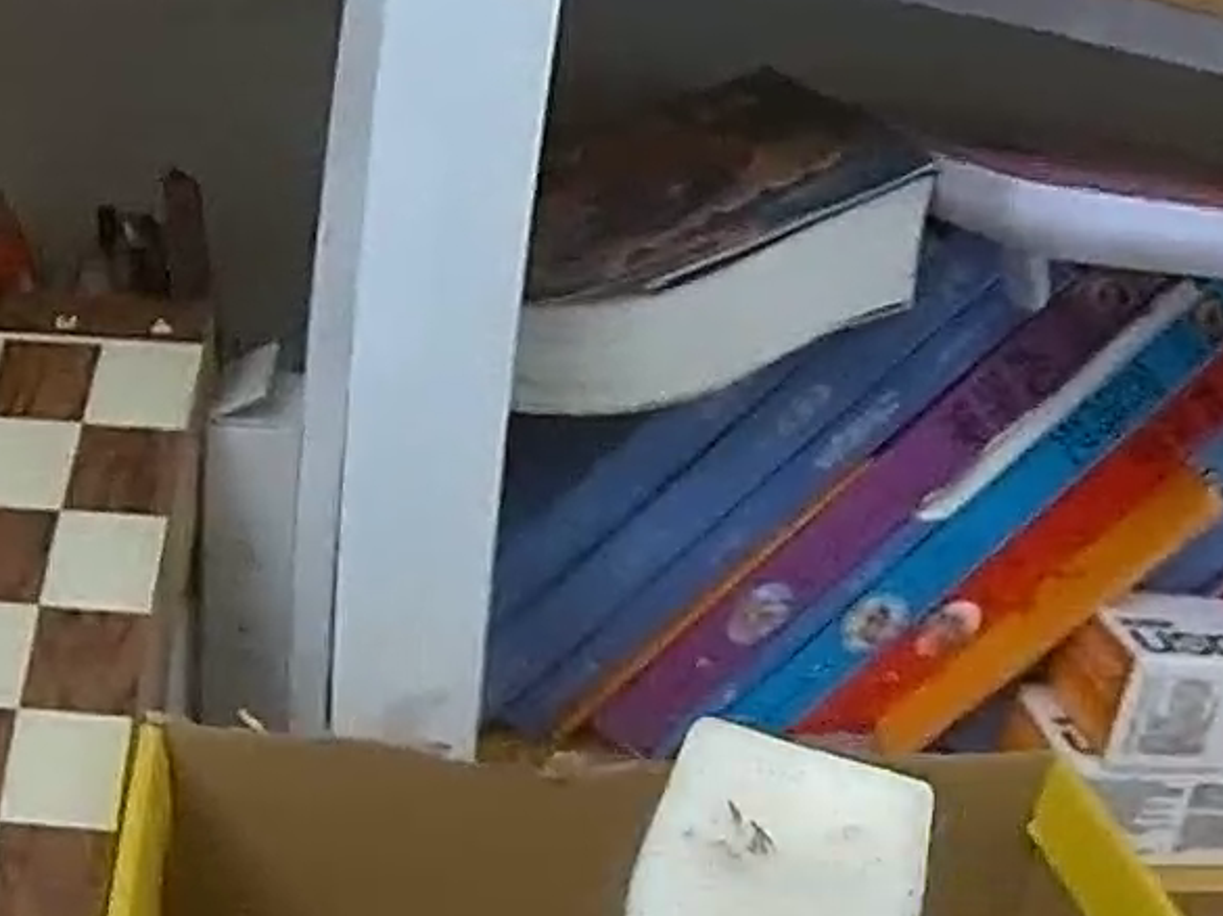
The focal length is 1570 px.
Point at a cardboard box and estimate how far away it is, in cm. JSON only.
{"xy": [1165, 682], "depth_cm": 48.5}
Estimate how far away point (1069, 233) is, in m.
0.374
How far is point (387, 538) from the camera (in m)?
0.381
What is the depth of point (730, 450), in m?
0.490
